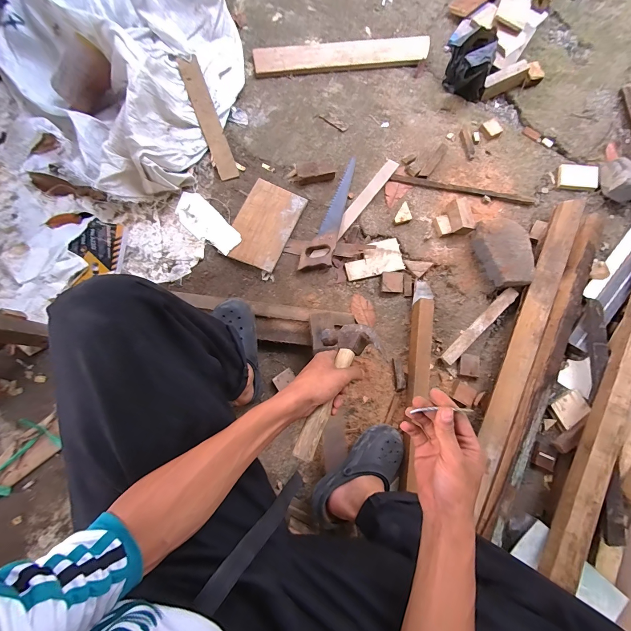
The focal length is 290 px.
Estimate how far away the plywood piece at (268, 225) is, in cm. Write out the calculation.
Edges: (283, 188), (244, 263)
Physical size ~ 25.8 cm
Size in the image = sqrt((283 - 244)**2 + (263 - 188)**2) = 85 px
Depth = focal length * physical size / size in the image = 290 * 25.8 / 85 = 88.0 cm
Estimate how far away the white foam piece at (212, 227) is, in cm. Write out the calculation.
Edges: (180, 197), (232, 249)
Physical size ~ 22.5 cm
Size in the image = sqrt((232 - 180)**2 + (249 - 197)**2) = 74 px
Depth = focal length * physical size / size in the image = 290 * 22.5 / 74 = 88.2 cm
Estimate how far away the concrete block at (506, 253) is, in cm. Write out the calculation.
Edges: (502, 217), (502, 289)
Physical size ~ 21.1 cm
Size in the image = 289 - 217 = 72 px
Depth = focal length * physical size / size in the image = 290 * 21.1 / 72 = 85.0 cm
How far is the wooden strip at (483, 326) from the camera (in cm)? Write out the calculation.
Edges: (514, 288), (443, 363)
Physical size ~ 29.4 cm
Size in the image = sqrt((514 - 443)**2 + (363 - 288)**2) = 103 px
Depth = focal length * physical size / size in the image = 290 * 29.4 / 103 = 82.8 cm
